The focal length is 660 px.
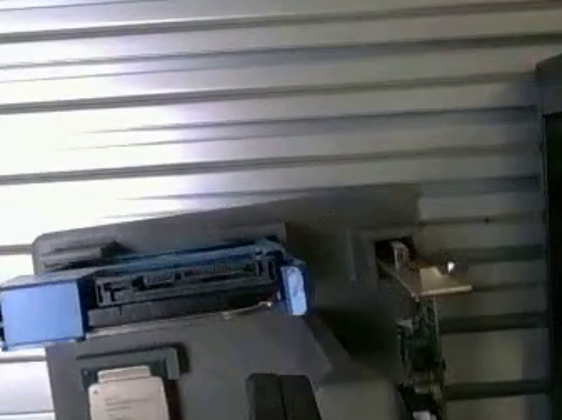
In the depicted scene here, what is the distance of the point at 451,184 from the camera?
38.3cm

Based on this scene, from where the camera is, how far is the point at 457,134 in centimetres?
38.3

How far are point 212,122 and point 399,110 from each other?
0.348ft

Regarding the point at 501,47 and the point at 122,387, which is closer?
the point at 122,387

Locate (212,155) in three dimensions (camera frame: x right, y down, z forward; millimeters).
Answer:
(-39, -31, 371)

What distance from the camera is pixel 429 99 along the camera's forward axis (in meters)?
0.381

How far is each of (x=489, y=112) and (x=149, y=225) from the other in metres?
0.203

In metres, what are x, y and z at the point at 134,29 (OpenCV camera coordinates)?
(-0.083, -0.102, 0.365)

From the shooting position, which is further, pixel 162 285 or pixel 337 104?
pixel 337 104

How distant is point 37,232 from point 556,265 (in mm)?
291

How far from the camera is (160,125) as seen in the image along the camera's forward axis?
368 millimetres

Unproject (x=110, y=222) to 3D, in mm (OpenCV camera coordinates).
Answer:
(-97, 7, 367)

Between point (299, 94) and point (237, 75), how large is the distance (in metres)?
0.036

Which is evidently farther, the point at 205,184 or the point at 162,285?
the point at 205,184

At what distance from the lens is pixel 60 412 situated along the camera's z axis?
0.359 meters

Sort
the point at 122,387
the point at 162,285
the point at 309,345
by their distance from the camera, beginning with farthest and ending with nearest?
the point at 122,387 > the point at 309,345 > the point at 162,285

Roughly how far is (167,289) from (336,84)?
0.658 feet

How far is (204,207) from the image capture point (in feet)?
1.219

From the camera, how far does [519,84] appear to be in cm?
38.4

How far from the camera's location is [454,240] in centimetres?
38.5

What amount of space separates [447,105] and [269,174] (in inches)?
4.28

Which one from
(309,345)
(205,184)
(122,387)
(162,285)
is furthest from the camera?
(205,184)

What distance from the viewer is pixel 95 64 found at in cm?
36.4
